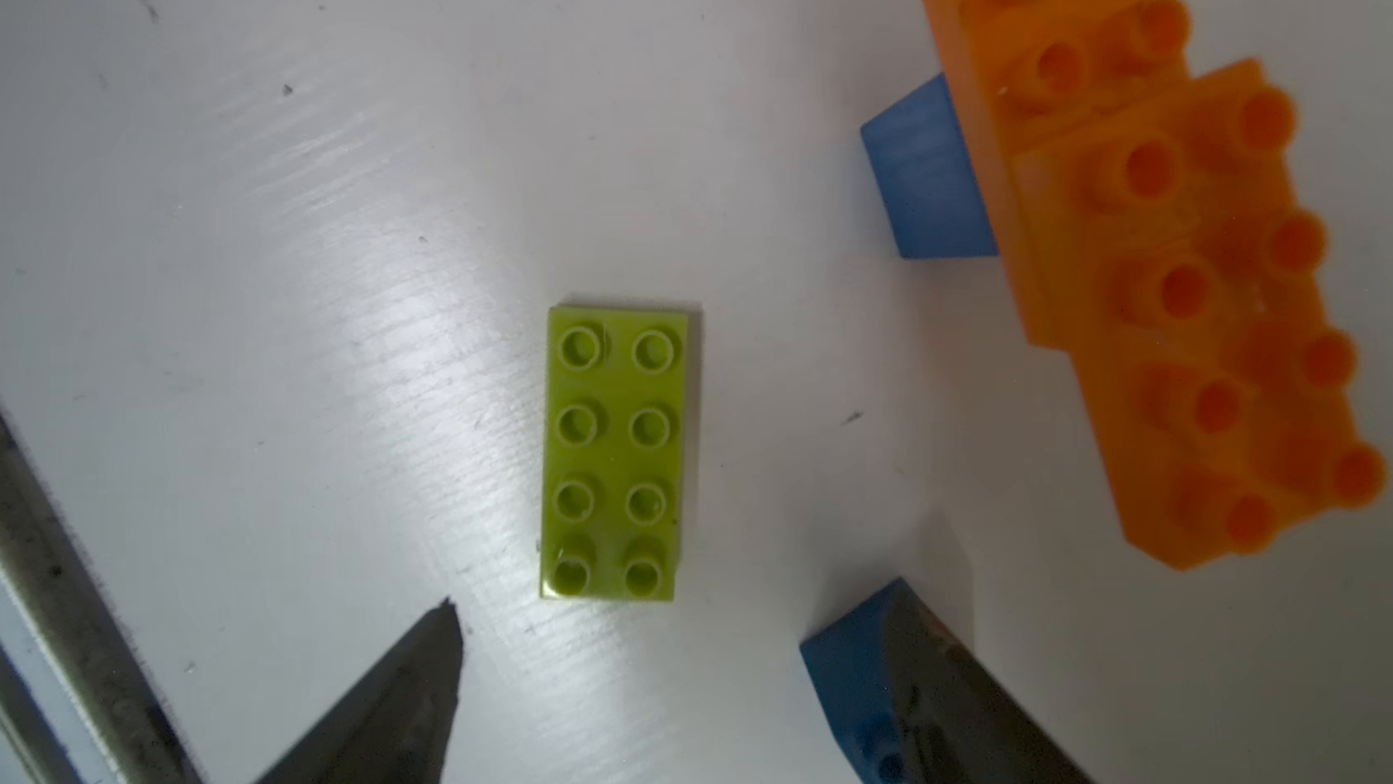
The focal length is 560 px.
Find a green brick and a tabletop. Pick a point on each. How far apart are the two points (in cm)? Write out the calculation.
Green brick: pixel (617, 455), depth ≈ 12.4 cm
Tabletop: pixel (246, 183), depth ≈ 12.7 cm
Offset across the image ≈ 10.3 cm
Depth offset = 12.7 - 12.4 = 0.3 cm
Straight-line distance = √(offset across the image² + depth offset²) = √(10.3² + 0.3²) = 10.3 cm
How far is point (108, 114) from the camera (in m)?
0.123
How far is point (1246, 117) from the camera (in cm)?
7.6
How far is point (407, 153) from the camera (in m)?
0.129
